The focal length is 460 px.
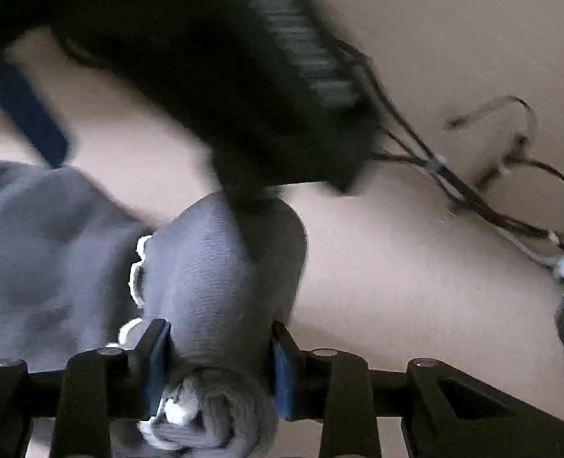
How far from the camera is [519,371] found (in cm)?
37.7

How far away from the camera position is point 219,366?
11.4 centimetres

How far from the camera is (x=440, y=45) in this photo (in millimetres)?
387

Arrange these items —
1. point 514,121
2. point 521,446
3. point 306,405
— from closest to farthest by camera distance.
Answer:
point 521,446
point 306,405
point 514,121

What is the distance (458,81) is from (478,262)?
188mm

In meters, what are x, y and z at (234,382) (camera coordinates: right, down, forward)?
(-0.012, 0.040, 0.115)

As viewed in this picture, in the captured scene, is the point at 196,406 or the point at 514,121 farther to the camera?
the point at 514,121

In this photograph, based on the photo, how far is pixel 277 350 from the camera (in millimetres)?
119

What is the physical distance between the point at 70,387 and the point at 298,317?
0.24 m

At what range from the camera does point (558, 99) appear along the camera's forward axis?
37.6 cm

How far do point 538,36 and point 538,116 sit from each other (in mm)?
77

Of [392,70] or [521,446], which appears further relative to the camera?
[392,70]

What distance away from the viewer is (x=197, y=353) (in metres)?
0.12

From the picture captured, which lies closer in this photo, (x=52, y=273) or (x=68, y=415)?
(x=68, y=415)

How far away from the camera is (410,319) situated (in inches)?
14.24

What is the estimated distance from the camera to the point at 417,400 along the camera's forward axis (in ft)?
0.27

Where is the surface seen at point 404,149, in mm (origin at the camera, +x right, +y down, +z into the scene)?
(123, -78, 447)

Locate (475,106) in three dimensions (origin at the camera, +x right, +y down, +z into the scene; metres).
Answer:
(0.187, -0.114, 0.404)

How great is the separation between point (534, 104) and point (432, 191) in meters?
0.14

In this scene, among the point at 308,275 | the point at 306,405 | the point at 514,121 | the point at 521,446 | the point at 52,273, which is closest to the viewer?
the point at 521,446

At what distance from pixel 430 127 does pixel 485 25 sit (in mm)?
115

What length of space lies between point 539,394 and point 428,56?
329 millimetres

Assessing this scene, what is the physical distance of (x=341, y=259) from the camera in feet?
1.23
